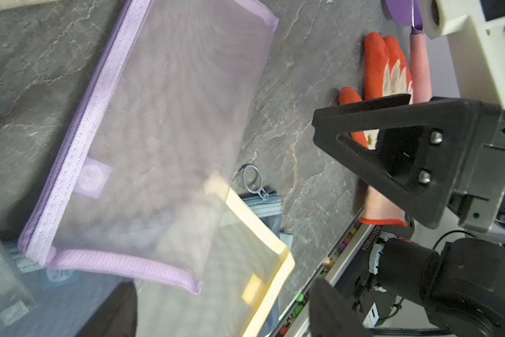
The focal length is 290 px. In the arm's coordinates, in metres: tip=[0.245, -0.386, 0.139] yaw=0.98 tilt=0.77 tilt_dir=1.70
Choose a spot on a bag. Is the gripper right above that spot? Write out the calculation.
Bag: pixel (127, 214)
Where the gripper would land: (108, 216)
Gap right in the image ≈ 0.012 m
Gap up in the image ≈ 0.000 m
Image right, in the arm's axes = (cos(yaw), sin(yaw)) = (cos(0.98), sin(0.98)) = (0.557, 0.830)
Image up, in the arm's axes = (-sin(yaw), cos(yaw)) = (-0.830, 0.557)
Move = gap right × image right + gap up × image up = 0.012 × (0.557, 0.830) + 0.000 × (-0.830, 0.557) = (0.007, 0.010) m
Goal = tip + move = (0.245, -0.386) + (0.007, 0.010) = (0.252, -0.376) m
Distance to move = √(0.007² + 0.010²) = 0.012 m
Lined up (within 0.02 m)? 0.012 < 0.02, so yes
